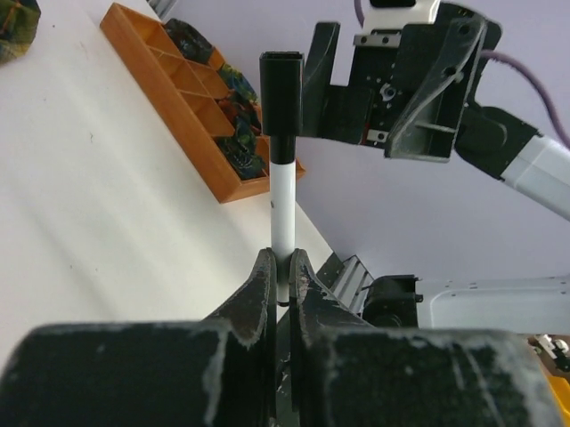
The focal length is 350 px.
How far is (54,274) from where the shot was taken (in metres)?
0.28

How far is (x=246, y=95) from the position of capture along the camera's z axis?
27.64 inches

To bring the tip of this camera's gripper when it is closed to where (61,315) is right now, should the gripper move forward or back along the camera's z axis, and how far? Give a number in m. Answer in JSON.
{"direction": "forward", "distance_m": 0.114}

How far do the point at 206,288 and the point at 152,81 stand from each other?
32.7cm

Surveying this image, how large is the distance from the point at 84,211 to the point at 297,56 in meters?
0.31

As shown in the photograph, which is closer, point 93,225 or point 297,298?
point 297,298

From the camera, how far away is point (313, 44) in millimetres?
299

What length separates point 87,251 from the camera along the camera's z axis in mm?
310

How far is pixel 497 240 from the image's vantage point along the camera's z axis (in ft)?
2.15

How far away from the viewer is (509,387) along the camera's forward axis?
0.03 m

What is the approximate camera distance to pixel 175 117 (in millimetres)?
510

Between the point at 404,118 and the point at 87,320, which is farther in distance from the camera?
the point at 87,320

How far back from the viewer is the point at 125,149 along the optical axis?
16.69 inches

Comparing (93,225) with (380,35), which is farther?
(93,225)

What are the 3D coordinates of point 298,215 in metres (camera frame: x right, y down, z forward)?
(0.016, 0.006, 0.690)

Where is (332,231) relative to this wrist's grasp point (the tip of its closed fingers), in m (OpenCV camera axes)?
(0.094, 0.022, 0.609)

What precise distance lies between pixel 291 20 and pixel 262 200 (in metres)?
0.38

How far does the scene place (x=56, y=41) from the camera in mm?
443

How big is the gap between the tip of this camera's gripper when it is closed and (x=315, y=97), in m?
0.19

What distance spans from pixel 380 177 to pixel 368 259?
0.584 feet

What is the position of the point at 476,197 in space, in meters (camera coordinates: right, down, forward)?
(0.351, -0.030, 0.653)

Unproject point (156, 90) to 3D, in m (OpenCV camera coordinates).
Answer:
(-0.200, -0.183, 0.515)

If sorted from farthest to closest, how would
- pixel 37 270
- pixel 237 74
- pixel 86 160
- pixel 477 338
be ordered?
pixel 237 74
pixel 86 160
pixel 37 270
pixel 477 338

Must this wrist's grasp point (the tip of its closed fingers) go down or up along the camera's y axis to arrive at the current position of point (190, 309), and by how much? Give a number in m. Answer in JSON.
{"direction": "down", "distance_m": 0.081}

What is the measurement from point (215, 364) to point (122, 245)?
34.2 cm

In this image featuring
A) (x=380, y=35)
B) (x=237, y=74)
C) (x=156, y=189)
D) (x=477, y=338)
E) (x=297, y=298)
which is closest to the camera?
(x=477, y=338)

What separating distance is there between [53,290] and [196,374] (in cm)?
29.7
